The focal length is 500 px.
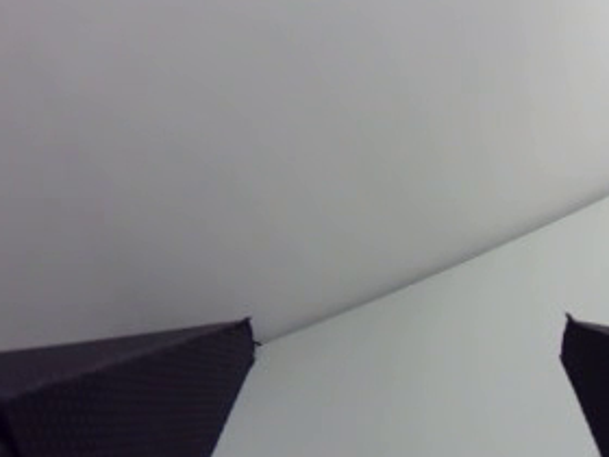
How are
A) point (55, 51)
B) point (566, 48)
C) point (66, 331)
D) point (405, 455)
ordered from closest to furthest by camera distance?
point (405, 455) → point (566, 48) → point (55, 51) → point (66, 331)

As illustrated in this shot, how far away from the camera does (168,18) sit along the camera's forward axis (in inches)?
30.32

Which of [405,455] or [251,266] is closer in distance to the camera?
[405,455]

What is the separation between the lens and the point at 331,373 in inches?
24.30

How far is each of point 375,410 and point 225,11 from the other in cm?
63.3

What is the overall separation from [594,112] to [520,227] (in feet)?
0.739

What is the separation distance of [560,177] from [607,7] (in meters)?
0.295

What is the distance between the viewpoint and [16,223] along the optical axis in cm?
94.8

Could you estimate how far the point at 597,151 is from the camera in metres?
0.680

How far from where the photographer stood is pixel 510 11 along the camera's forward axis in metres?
0.657

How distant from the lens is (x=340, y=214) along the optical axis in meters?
0.795

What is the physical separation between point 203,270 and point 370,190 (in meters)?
0.333

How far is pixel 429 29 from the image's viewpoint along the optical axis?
69.2cm

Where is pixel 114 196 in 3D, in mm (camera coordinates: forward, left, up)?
(875, 358, 54)

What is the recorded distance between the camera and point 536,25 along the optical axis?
2.144 ft

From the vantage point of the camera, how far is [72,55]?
2.705ft

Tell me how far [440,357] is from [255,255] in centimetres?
41.6

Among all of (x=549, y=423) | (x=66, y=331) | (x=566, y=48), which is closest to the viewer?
(x=549, y=423)

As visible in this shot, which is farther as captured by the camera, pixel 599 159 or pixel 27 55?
pixel 27 55

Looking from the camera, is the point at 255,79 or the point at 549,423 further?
the point at 255,79

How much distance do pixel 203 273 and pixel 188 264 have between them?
32 millimetres

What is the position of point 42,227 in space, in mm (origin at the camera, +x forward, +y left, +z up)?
(932, 554, -4)

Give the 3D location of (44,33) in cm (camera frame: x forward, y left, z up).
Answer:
(82.6, 53.2, 36.4)
